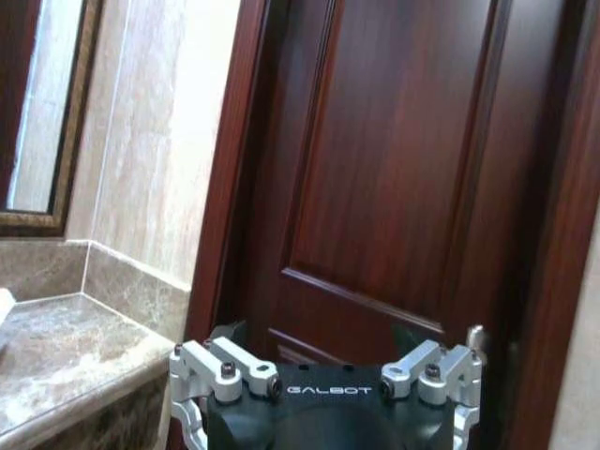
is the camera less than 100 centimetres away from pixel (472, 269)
yes
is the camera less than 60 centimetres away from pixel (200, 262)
no
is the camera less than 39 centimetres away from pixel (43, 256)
no
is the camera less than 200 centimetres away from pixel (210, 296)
yes
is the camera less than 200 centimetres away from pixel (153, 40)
yes
